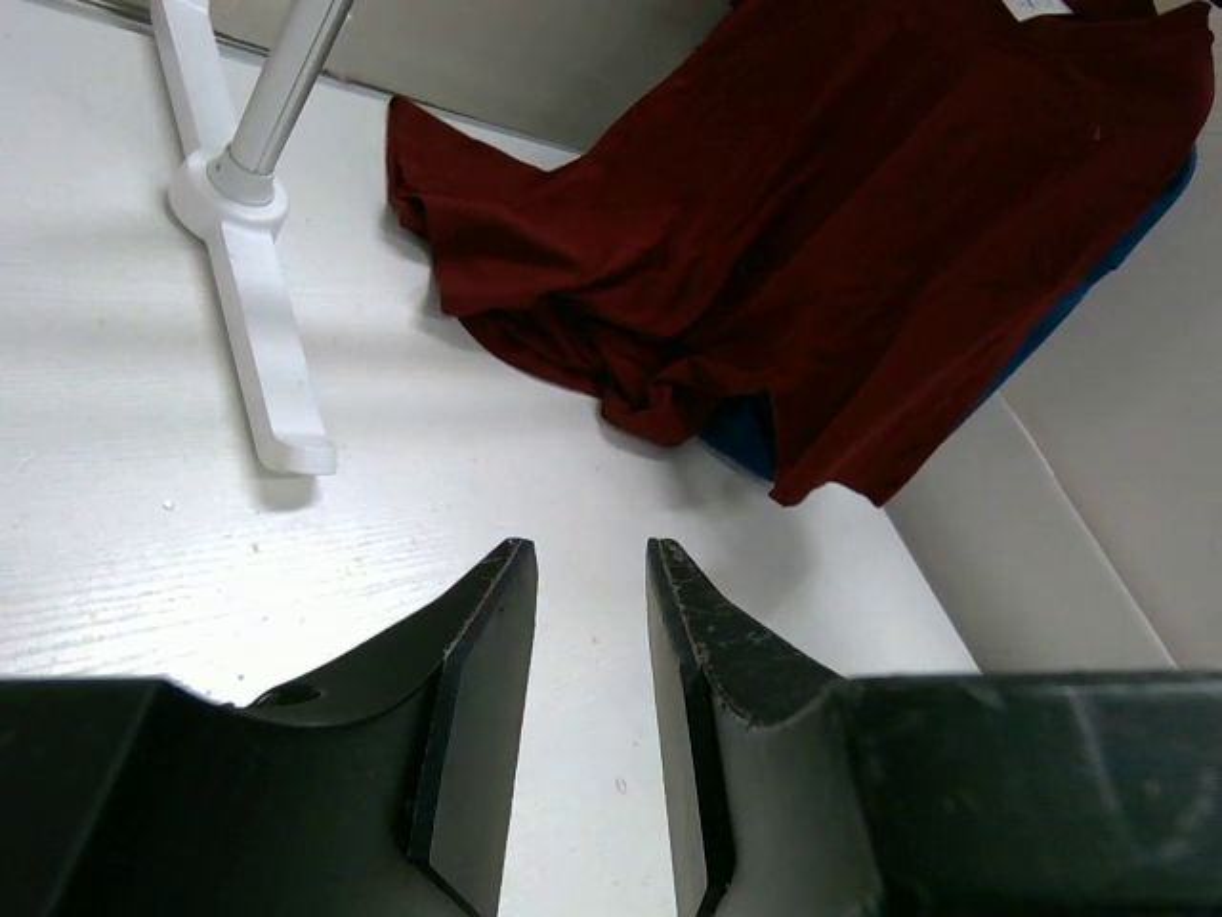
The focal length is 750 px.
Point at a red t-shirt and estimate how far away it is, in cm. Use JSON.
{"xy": [837, 218], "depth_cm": 52.3}
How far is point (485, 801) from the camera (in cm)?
9.2
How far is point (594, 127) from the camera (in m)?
0.807
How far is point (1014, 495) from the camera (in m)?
0.747
